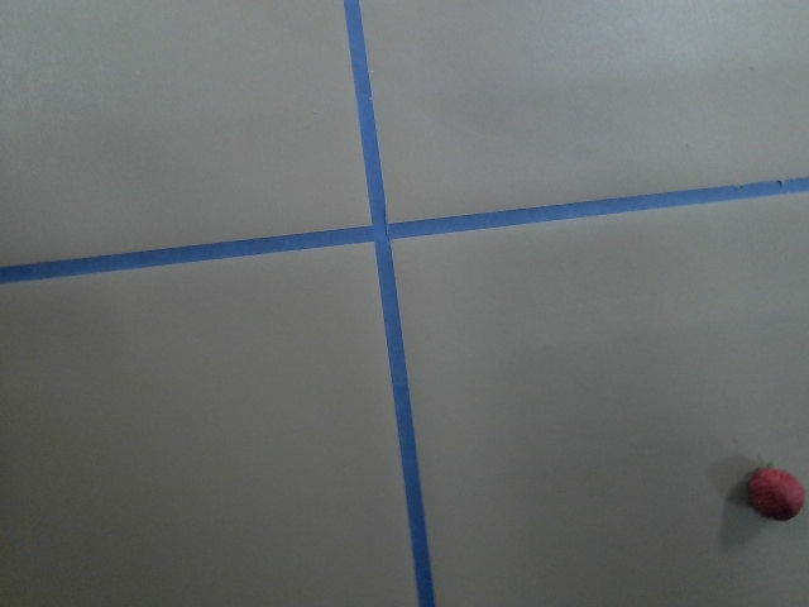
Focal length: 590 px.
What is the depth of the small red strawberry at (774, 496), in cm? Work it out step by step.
Actual size ≈ 2.9 cm
Opposite edges: (765, 515), (786, 472)
Size in pixels = √((786 - 765)² + (515 - 472)²) = 48 px
Distance = focal length × actual size / size in pixels = 590 × 2.9 / 48 = 35.6 cm
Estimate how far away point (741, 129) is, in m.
0.382
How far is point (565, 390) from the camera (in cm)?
36.2
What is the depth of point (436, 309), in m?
0.359
